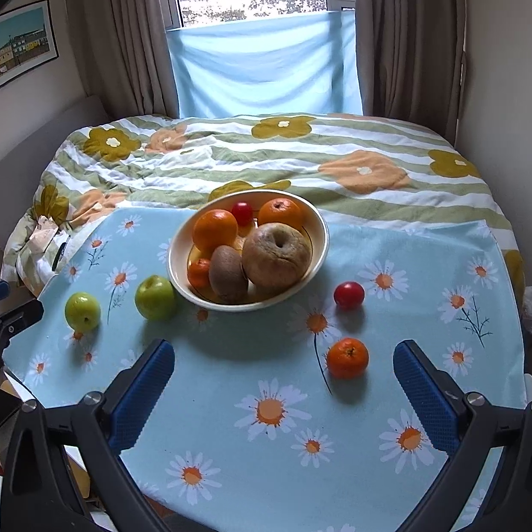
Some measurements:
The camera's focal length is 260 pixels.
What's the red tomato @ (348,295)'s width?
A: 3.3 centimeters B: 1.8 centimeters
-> A: 3.3 centimeters
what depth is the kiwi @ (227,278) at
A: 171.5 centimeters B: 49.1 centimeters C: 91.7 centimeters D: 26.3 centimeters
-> D: 26.3 centimeters
